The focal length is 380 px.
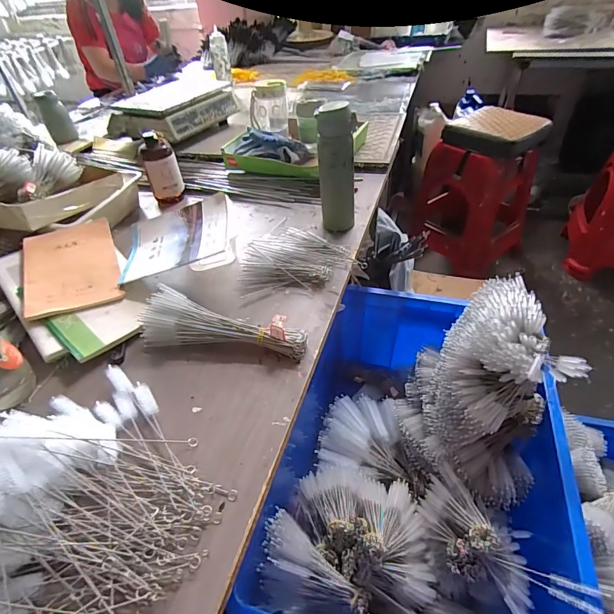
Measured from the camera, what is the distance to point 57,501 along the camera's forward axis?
0.38m

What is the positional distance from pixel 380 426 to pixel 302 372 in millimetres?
344

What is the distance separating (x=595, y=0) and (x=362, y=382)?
2.05 m

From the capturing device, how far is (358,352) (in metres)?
0.95

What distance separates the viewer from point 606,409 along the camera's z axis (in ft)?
3.98

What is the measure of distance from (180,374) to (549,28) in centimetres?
206.5

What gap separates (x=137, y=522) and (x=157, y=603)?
0.07 meters

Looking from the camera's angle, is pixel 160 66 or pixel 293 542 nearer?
pixel 293 542

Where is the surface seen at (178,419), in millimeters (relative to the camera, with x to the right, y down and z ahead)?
(-157, 137, 467)

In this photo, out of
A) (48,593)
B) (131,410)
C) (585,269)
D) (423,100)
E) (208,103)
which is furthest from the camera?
(423,100)

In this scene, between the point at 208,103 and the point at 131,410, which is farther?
the point at 208,103

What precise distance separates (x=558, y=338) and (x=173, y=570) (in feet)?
4.76

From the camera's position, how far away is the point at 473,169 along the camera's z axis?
54.85 inches

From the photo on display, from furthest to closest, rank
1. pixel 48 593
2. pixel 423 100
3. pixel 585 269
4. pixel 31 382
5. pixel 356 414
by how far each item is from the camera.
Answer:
pixel 423 100
pixel 585 269
pixel 356 414
pixel 31 382
pixel 48 593

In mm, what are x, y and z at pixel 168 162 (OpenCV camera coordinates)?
(-307, -319, 846)

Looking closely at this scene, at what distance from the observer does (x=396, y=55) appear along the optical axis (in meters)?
1.69

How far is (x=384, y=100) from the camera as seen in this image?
50.73 inches

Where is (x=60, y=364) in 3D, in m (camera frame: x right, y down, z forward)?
(-0.351, 0.082, 0.545)

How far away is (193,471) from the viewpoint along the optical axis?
417 mm

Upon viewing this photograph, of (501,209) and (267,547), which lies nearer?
(267,547)

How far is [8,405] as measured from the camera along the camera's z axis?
0.51 m

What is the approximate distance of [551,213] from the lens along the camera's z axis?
1969mm

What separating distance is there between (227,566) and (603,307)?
1.62 meters
